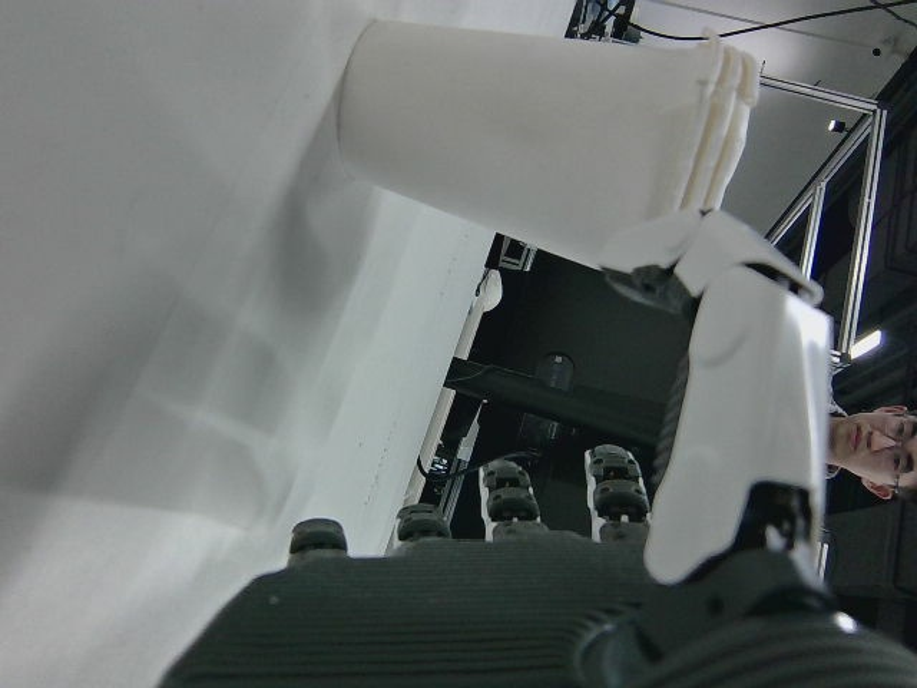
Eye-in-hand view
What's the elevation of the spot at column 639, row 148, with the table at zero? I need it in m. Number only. 0.093
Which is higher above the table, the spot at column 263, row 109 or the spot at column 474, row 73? spot at column 474, row 73
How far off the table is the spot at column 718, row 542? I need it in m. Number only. 0.111
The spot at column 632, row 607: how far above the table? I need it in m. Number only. 0.104
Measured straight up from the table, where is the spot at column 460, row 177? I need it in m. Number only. 0.043
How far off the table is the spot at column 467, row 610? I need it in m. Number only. 0.086
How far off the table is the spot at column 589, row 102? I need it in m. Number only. 0.076
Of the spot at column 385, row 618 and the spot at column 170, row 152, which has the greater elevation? spot at column 385, row 618
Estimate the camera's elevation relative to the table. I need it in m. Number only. 0.088
